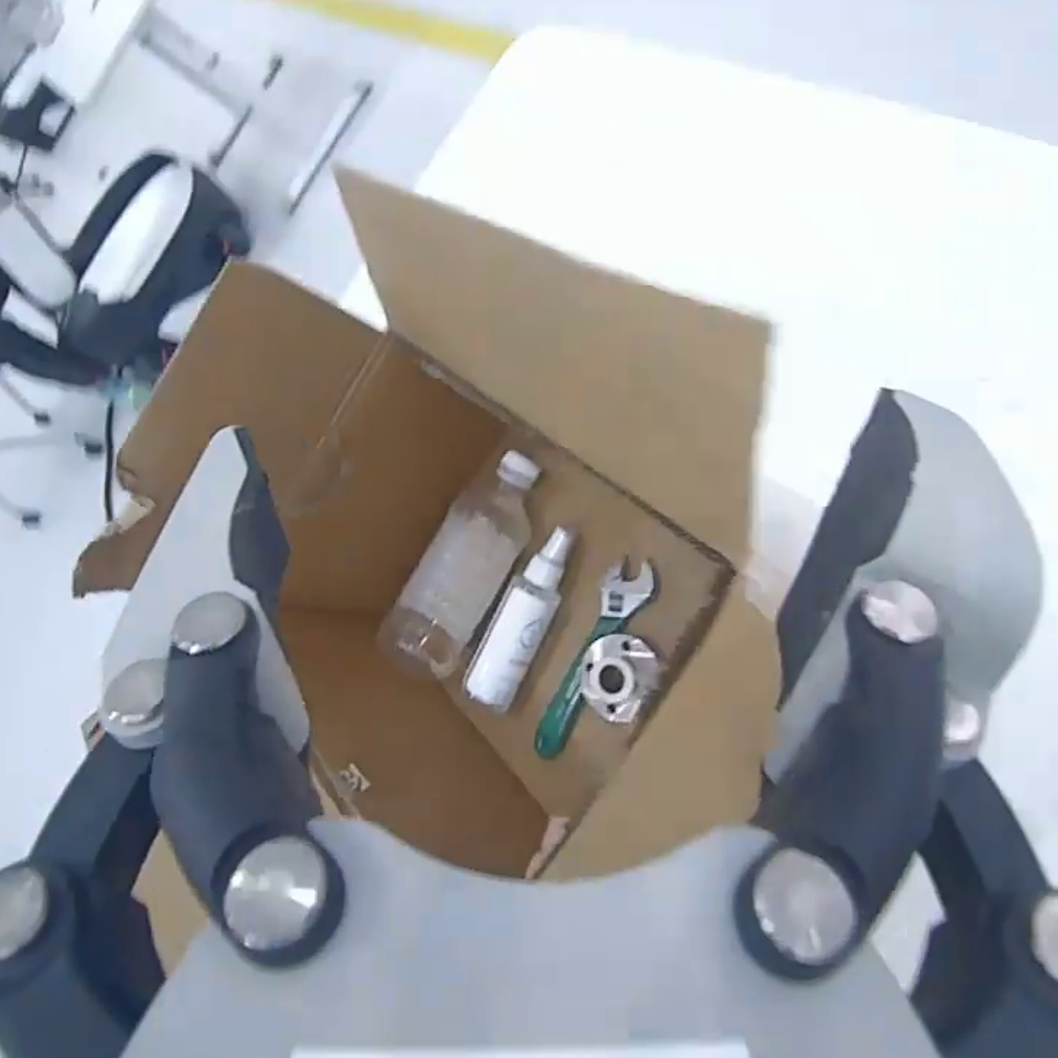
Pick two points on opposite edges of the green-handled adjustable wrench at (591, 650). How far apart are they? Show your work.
True span ≈ 15.0 cm
Edges: (535, 747), (644, 561)
Apparent span = √((644 − 535)² + (747 − 561)²) = 216 px
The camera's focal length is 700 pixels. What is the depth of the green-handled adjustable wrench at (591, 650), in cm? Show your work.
Depth = focal length × true span ÷ apparent span = 700 × 15.0 ÷ 216 = 48.6 cm
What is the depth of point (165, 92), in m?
2.918
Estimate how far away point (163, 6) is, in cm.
331.5
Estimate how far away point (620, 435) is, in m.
0.316
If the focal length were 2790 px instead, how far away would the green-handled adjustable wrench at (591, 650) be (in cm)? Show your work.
Depth = focal length × true span ÷ apparent span = 2790 × 15.0 ÷ 216 = 193.8 cm
